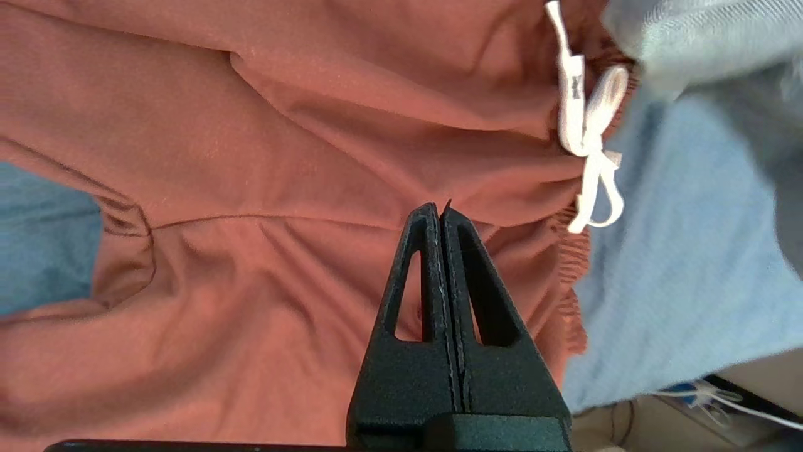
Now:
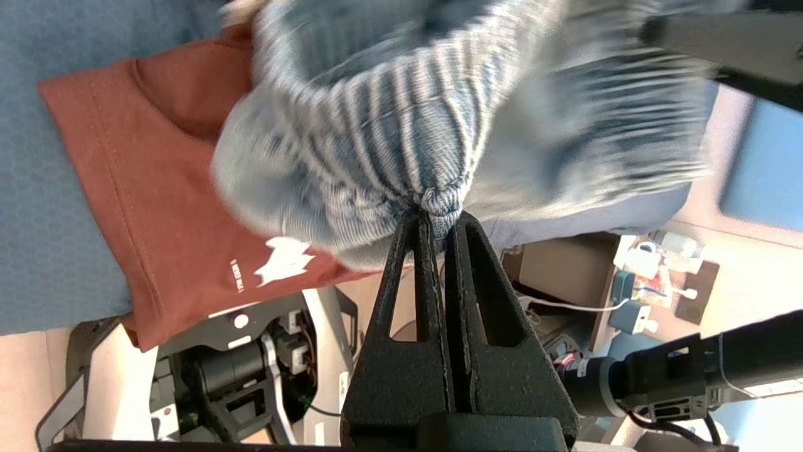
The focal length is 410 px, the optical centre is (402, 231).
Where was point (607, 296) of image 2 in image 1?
out of view
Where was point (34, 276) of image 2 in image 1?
out of view
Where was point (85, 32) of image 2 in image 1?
out of view
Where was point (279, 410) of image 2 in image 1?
out of view
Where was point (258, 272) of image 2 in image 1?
out of view
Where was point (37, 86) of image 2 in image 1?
out of view
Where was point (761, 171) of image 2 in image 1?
out of view
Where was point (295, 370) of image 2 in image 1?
out of view
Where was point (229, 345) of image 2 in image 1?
out of view
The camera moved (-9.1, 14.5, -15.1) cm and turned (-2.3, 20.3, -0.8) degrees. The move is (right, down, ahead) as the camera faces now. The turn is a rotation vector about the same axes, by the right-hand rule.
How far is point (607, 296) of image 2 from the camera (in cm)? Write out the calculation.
In image 1: out of view, so can't triangulate
Depth by eye ≈ 144.6 cm
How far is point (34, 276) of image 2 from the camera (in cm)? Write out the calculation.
In image 1: out of view, so can't triangulate
Depth by eye ≈ 27.0 cm
